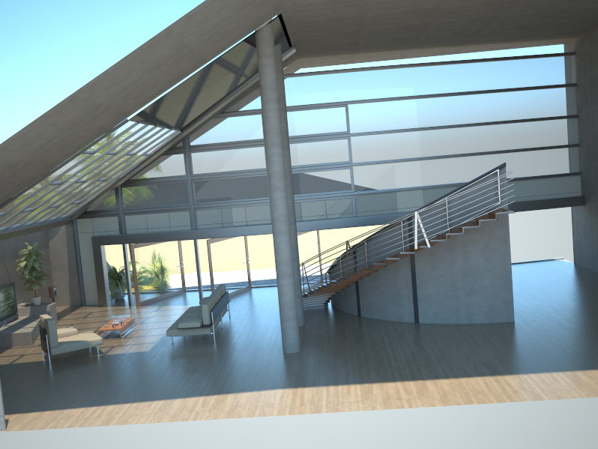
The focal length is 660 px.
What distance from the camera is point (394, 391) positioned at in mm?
11380

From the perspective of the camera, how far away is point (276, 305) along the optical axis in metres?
19.3

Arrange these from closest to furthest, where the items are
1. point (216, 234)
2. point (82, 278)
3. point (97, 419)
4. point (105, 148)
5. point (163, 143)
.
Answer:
point (97, 419), point (105, 148), point (163, 143), point (216, 234), point (82, 278)

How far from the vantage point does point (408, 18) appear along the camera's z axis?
50.3 ft

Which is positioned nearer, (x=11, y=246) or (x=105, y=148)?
(x=105, y=148)

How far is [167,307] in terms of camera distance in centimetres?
2025

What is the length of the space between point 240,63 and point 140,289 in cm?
875

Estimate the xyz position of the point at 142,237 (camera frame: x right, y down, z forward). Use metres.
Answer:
(-4.88, 0.42, 20.66)

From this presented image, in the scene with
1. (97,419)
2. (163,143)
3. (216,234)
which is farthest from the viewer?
(216,234)

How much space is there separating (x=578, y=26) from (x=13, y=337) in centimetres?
1723

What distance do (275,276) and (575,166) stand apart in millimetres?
10652

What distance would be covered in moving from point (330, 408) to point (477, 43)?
43.5ft

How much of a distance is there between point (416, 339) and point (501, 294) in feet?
7.85

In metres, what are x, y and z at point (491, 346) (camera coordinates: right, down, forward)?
(3.89, 2.47, 13.53)

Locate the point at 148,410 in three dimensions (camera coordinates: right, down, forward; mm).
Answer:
(-2592, 3205, 11428)

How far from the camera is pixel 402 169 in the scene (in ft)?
66.7

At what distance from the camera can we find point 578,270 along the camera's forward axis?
819 inches

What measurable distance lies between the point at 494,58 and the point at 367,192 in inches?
221

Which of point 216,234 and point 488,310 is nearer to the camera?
point 488,310

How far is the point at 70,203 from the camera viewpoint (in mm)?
18771

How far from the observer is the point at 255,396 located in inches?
459

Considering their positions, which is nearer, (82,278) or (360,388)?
(360,388)

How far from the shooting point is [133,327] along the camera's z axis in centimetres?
1769
